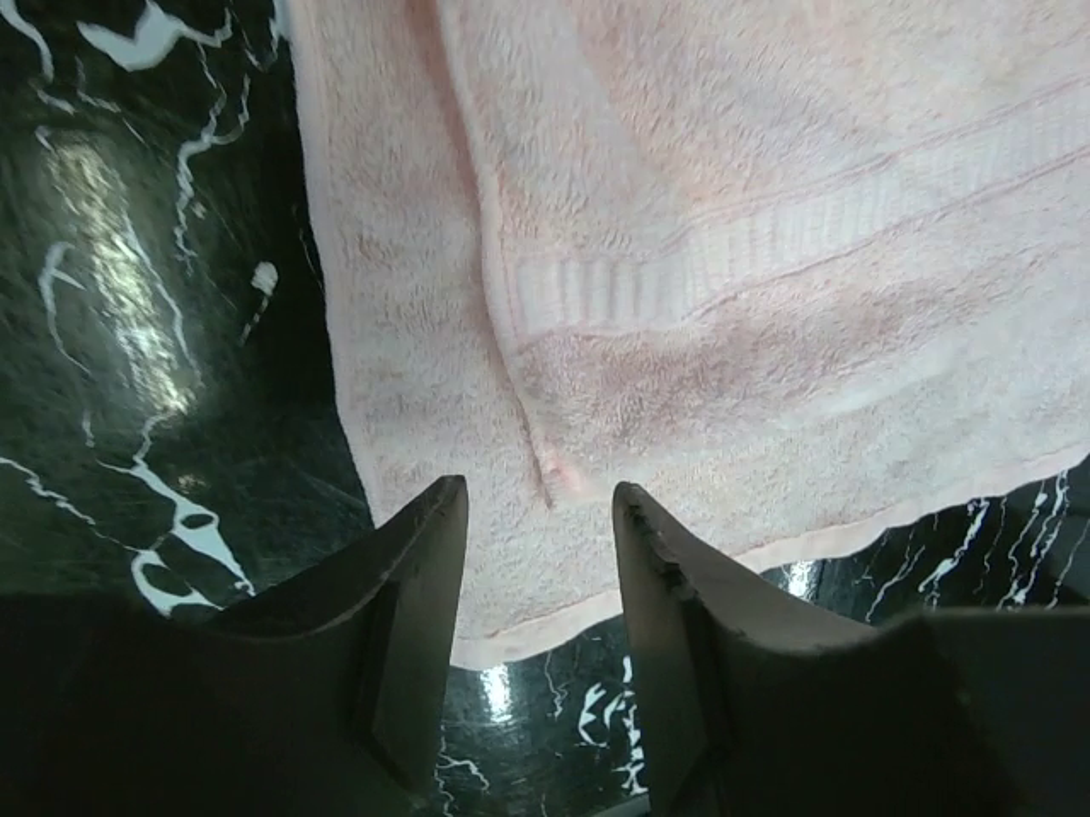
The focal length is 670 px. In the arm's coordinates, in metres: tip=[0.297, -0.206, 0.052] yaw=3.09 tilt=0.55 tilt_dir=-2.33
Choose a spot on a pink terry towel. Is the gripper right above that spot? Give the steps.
Pink terry towel: pixel (740, 256)
Where the gripper would land: (487, 425)
Gap right in the image ≈ 0.071 m
Gap up in the image ≈ 0.043 m
Image right, in the arm's axes = (cos(yaw), sin(yaw)) = (cos(3.09), sin(3.09)) = (-0.999, 0.052)
Image up, in the arm's axes = (-sin(yaw), cos(yaw)) = (-0.052, -0.999)
Move = gap right * image right + gap up * image up = 0.071 * (-0.999, 0.052) + 0.043 * (-0.052, -0.999) = (-0.073, -0.039) m
Goal = tip + move = (0.297, -0.206) + (-0.073, -0.039) = (0.224, -0.245) m
Length of the move = sqrt((-0.073)^2 + (-0.039)^2) = 0.083 m
Lined up (within 0.02 m)? 0.083 >= 0.02, so no
